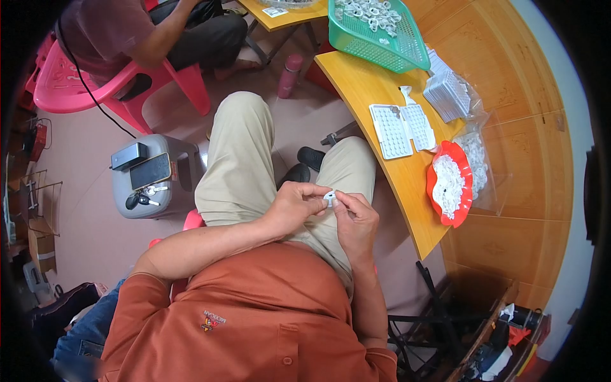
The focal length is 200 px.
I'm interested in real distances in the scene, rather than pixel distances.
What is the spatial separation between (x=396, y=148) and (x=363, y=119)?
102 millimetres

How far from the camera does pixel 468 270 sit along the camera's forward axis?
1070mm

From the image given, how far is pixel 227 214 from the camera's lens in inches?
14.17

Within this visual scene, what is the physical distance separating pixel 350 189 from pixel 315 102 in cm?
65.3

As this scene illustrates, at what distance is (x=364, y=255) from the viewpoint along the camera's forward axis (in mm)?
316

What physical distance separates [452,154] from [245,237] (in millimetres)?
576

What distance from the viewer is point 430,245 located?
0.461 metres

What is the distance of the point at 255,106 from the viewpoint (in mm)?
388

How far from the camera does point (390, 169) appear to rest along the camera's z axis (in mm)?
419

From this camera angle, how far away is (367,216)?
1.007 ft

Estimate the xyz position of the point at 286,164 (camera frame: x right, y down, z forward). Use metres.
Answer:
(-0.064, -0.132, 0.863)

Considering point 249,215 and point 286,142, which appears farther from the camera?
point 286,142

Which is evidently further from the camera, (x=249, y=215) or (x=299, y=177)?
(x=299, y=177)

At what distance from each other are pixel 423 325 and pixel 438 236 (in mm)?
1211

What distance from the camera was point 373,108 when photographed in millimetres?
391

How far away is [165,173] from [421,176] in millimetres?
705

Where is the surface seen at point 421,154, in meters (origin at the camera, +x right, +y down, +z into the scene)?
(0.325, -0.106, 0.447)

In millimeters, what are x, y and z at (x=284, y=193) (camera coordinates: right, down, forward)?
(-27, -1, 317)

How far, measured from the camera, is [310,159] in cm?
87.9

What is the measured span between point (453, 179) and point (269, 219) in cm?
51.3
